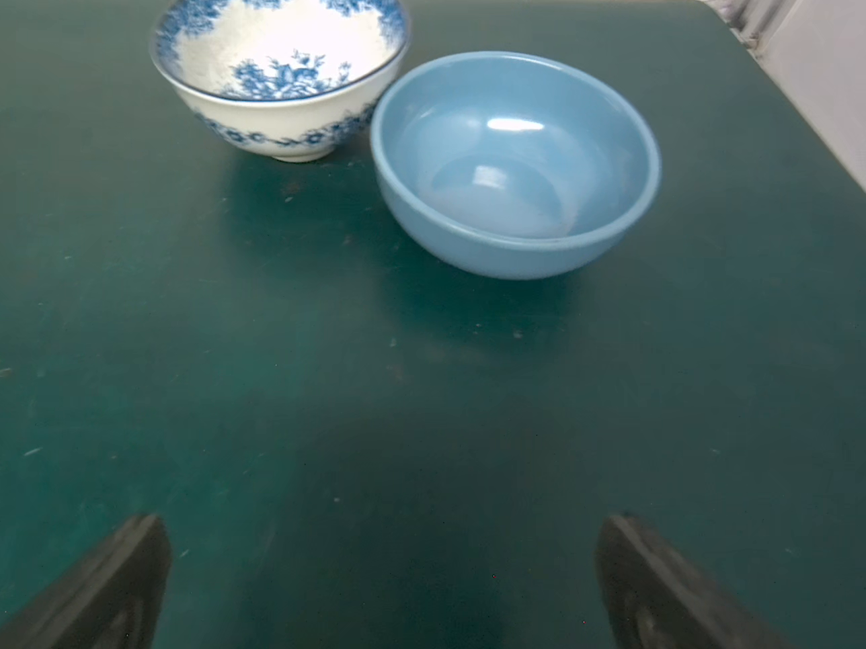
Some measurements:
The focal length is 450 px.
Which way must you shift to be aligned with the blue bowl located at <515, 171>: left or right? Easy: right.
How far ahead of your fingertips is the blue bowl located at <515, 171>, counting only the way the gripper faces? I'd say 172 millimetres.
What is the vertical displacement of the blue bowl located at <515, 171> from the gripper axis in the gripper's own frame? That's 32 millimetres up, gripper frame.
